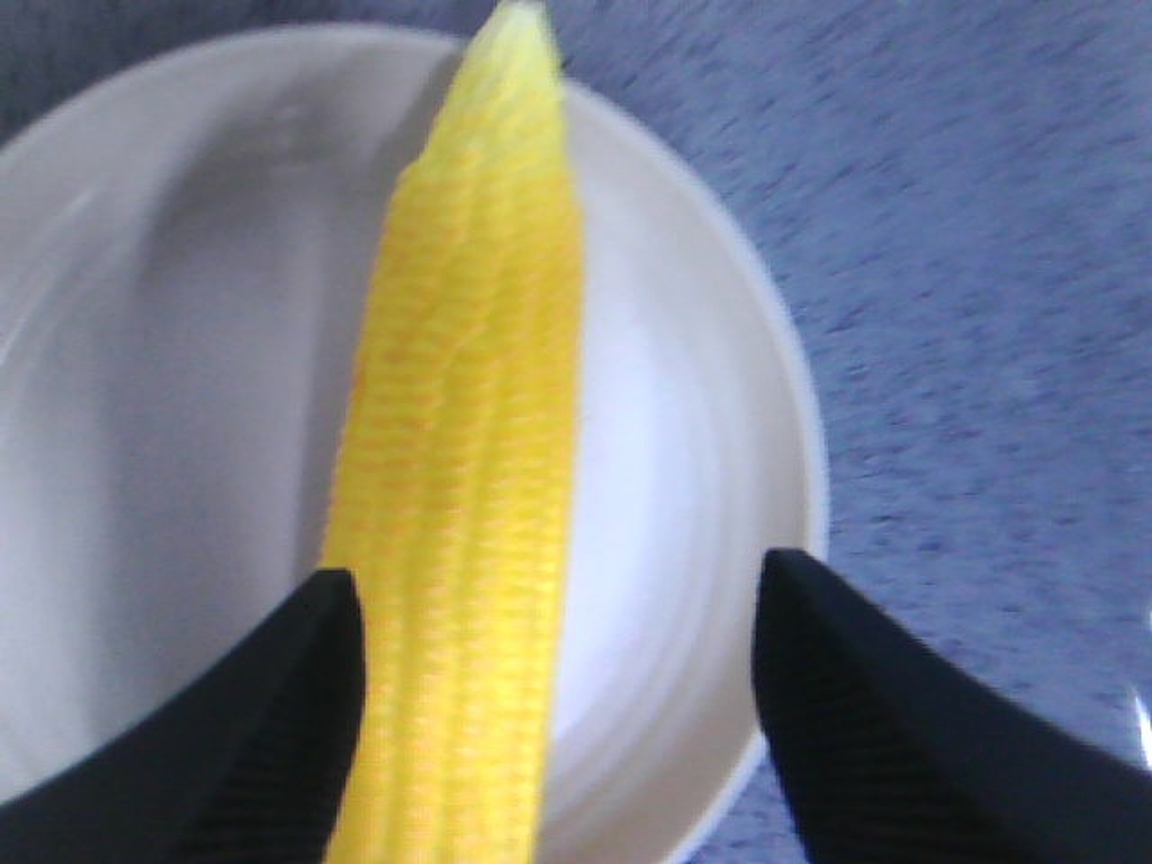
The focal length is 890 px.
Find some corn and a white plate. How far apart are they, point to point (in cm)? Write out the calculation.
Corn: pixel (454, 468), depth ≈ 16.3 cm
White plate: pixel (189, 211), depth ≈ 18.8 cm
Difference in the image plane ≈ 7.9 cm
Depth difference = 18.8 − 16.3 = 2.5 cm
Straight-line distance = √(difference in the image plane² + depth difference²) = √(7.9² + 2.5²) = 8.3 cm
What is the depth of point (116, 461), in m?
0.19
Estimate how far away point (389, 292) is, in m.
0.17
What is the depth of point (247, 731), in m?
0.08
